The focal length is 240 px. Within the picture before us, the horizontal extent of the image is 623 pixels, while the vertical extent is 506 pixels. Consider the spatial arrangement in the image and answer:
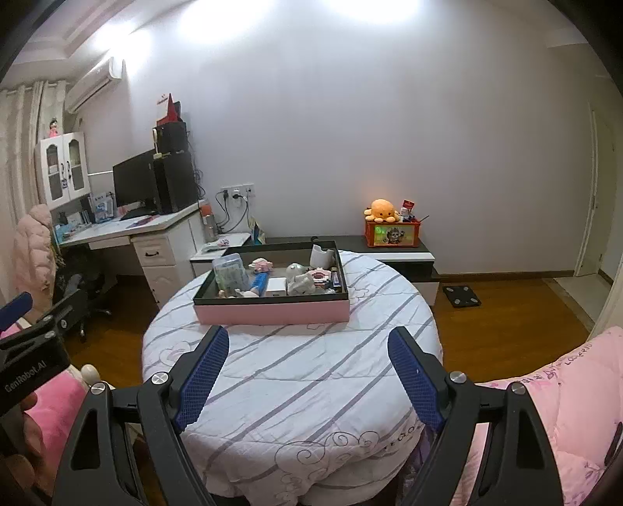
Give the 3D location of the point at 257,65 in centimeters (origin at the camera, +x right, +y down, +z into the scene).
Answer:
(-32.4, -131.3, 113.3)

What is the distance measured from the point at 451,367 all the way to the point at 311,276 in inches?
41.70

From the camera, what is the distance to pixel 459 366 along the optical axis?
1.010 m

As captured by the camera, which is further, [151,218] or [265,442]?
[151,218]

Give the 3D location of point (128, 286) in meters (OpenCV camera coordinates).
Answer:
(-1.850, 0.200, 1.988)

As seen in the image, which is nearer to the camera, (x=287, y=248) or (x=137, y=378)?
(x=287, y=248)

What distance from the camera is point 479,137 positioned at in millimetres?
1191

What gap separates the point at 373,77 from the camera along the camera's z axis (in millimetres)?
1124

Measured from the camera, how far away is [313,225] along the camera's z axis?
1.617 metres

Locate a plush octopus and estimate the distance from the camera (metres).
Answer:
(382, 210), 1.328 metres

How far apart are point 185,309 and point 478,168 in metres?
1.882

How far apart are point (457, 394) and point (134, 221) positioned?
5.835ft

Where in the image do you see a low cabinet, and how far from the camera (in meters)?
[389,253], 1.335 meters

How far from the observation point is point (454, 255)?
161.5cm

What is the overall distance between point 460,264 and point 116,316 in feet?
9.481

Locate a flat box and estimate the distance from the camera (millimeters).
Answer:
(273, 311), 404 millimeters

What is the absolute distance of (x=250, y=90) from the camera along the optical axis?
122.2 cm

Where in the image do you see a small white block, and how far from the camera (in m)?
(275, 286), 0.481 m

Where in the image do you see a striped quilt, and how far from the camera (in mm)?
(304, 374), 316 mm

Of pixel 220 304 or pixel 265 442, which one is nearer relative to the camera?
pixel 265 442

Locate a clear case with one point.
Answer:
(230, 273)

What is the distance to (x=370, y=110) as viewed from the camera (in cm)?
123.5

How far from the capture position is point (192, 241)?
1.419 meters
